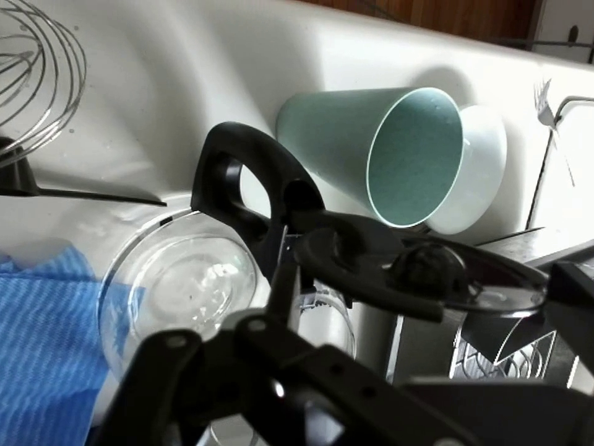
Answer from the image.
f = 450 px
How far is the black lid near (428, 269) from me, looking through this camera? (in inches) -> Estimated at 6.3 in.
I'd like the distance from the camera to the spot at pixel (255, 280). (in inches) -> 15.6 in, roughly.
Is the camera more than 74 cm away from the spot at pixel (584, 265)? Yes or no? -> No.
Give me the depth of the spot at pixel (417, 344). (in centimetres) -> Looks like 44.6 cm.
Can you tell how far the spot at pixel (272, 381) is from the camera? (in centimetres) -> Around 10.1 cm.
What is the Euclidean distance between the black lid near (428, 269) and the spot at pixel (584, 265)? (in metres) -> My estimate is 0.407 m.
